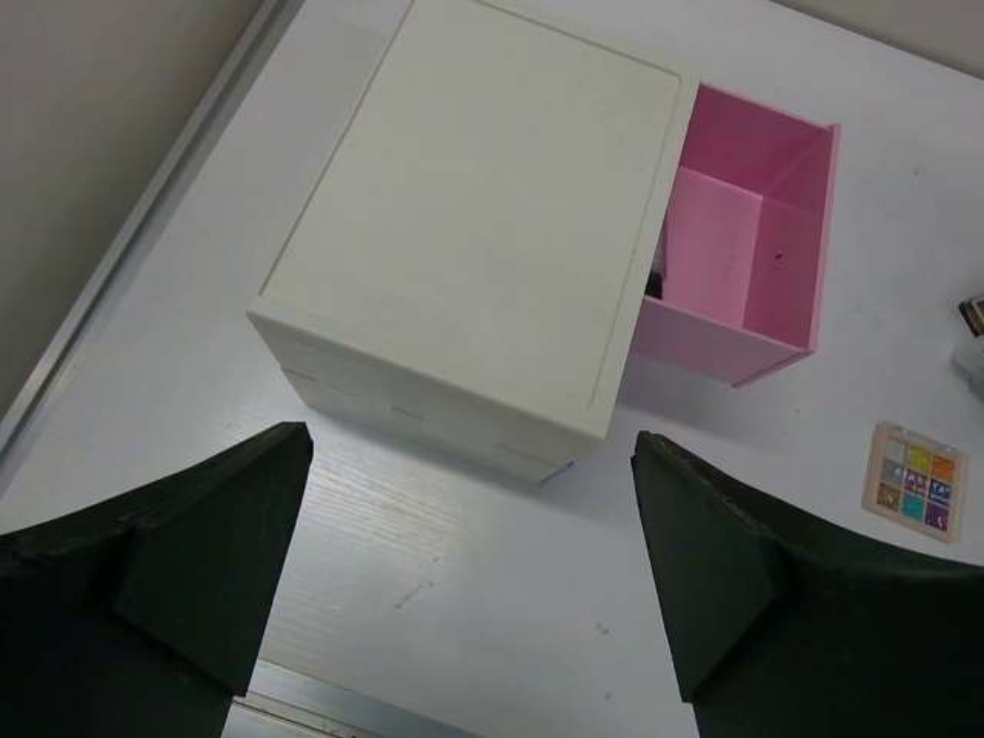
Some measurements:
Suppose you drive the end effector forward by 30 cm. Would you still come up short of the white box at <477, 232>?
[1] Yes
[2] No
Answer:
2
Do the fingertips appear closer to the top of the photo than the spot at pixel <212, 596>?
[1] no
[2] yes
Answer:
2
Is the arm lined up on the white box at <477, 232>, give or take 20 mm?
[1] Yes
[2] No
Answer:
2
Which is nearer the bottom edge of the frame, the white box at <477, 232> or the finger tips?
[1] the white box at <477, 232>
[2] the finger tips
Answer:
2
